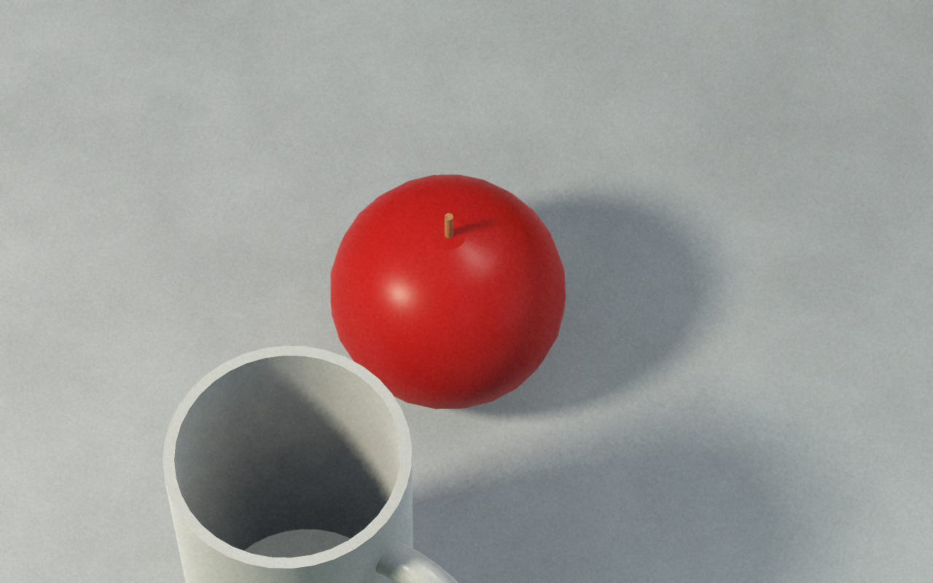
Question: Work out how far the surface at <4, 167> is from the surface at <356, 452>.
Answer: The segment joining the surface at <4, 167> and the surface at <356, 452> has a length of 19.8 centimetres.

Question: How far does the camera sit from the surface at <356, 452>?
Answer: The distance between the camera and the surface at <356, 452> comes out to 71.1 centimetres.

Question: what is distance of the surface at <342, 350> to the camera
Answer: Looking through the camera, the surface at <342, 350> is about 80.5 centimetres away.

